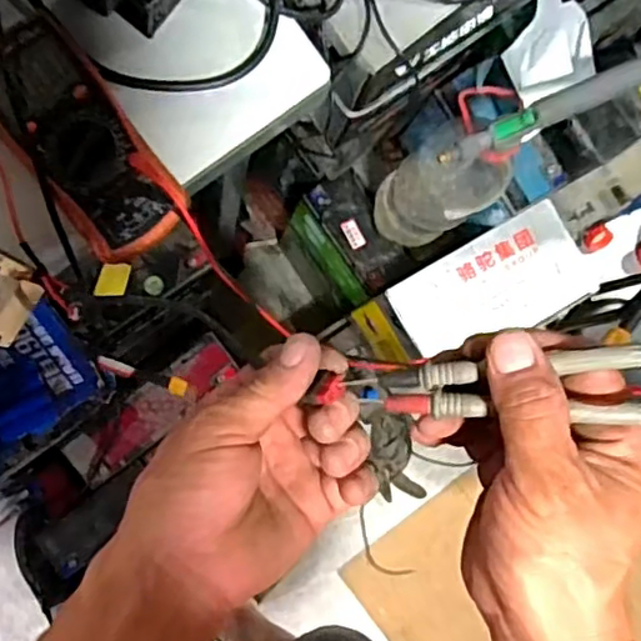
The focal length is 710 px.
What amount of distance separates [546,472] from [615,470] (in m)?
0.03

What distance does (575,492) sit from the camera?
0.29 metres

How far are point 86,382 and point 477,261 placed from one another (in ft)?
1.70

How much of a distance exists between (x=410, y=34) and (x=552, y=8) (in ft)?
0.56

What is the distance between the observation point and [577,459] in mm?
294

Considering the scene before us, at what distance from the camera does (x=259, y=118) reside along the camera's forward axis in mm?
601

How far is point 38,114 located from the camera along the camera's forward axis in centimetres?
51.9

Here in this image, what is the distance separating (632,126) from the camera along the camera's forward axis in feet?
2.76

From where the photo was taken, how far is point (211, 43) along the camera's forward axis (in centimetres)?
60.6

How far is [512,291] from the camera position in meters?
0.96

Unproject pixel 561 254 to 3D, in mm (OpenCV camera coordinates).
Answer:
(302, -79, 988)

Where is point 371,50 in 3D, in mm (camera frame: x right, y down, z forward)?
(39, -237, 678)

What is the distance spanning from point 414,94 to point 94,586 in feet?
2.36

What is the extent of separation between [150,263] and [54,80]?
293 millimetres

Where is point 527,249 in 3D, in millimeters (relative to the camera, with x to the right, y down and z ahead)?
(256, -85, 974)

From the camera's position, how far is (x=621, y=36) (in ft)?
2.72

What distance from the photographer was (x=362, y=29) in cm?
68.3
